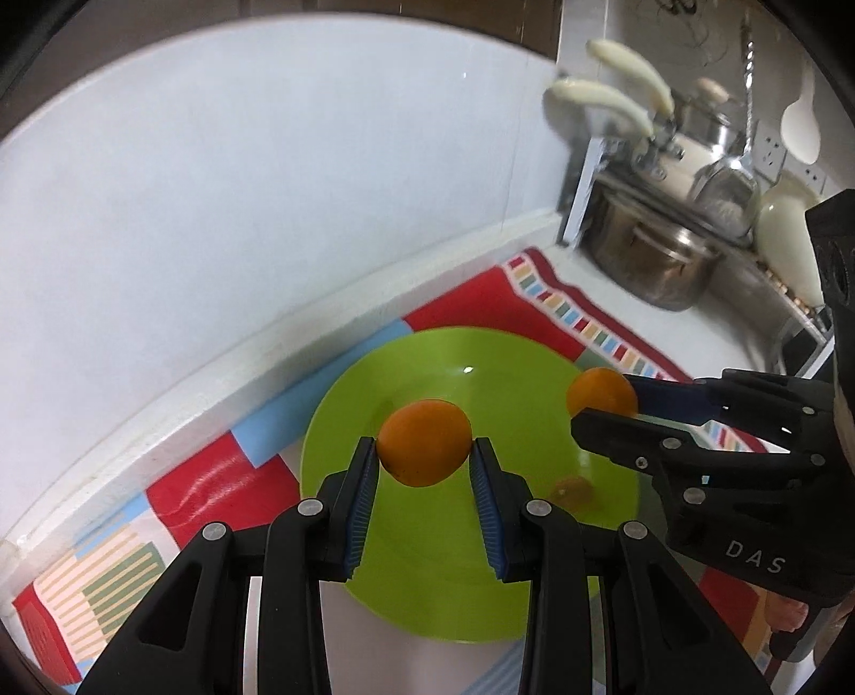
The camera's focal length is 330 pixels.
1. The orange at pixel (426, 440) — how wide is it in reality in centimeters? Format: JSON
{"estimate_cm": 3.4}
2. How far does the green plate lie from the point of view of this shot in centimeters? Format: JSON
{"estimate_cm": 15.2}
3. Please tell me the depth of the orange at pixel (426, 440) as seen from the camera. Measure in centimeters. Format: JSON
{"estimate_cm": 10.8}
